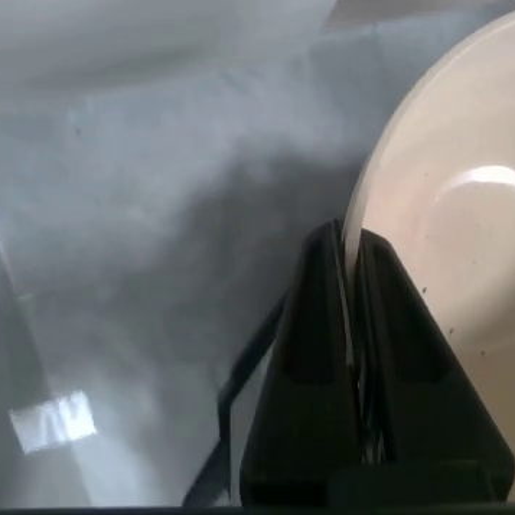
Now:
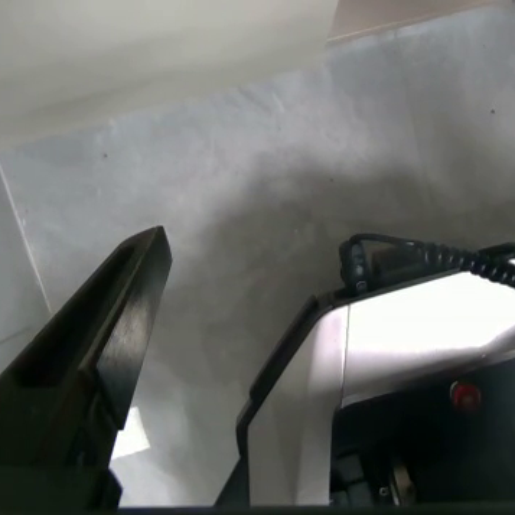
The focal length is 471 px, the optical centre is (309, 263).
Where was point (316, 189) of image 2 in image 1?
[293, 176]
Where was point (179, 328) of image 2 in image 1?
[152, 309]
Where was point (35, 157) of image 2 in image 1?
[2, 130]
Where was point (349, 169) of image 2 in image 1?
[326, 157]
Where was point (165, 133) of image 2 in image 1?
[142, 112]
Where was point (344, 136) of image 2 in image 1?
[321, 125]
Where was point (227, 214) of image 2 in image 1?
[203, 197]
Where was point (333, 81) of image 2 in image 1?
[314, 70]
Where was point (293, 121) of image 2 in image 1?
[273, 108]
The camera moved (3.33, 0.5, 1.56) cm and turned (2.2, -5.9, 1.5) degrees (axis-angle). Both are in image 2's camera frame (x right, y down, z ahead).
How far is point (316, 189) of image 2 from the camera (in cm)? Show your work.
Same point in image 1: (293, 176)
Lens distortion: small
With the camera's turn undone = (293, 176) rotated by (-2.2, 5.9, -1.5) degrees = (339, 194)
Parallax in x = 339 - 316 = 23 px
Pixels from centre = 339 - 309 = 30 px
Depth = (focal length * move right - pixels from centre * move ahead) / parallax = (471 * 3.33 - 30 * 1.56) / 23 = (1568.43 - 46.8) / 23 = 1521.63 / 23 = 66.2 cm
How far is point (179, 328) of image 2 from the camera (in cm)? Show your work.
Same point in image 1: (152, 309)
Lens distortion: small
With the camera's turn undone = (152, 309) rotated by (-2.2, 5.9, -1.5) degrees = (205, 329)
Parallax in x = 205 - 179 = 26 px
Pixels from centre = 205 - 309 = -104 px
Depth = (focal length * move right - pixels from centre * move ahead) / parallax = (471 * 3.33 - (-104) * 1.56) / 26 = (1568.43 - (-162.24)) / 26 = 1730.67 / 26 = 66.6 cm
